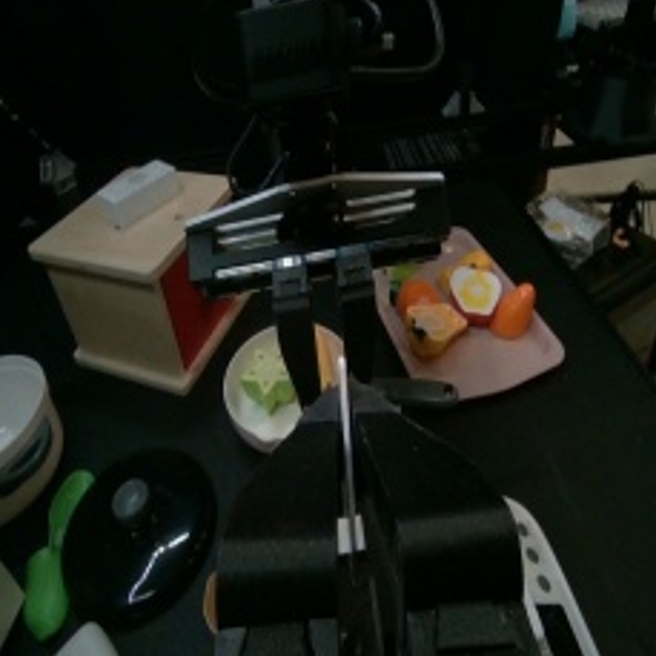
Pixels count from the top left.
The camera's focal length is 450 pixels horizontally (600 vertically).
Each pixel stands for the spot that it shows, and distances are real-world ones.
Euclidean distance the point at [287, 600] to the point at [514, 591]	1.4 inches
Euclidean distance the point at [256, 645] to the point at [270, 628]	0.1 inches
depth at the point at [256, 645]	2.7 inches
the point at [514, 591] observed depth	2.8 inches
the point at [270, 628] camera depth	2.7 inches
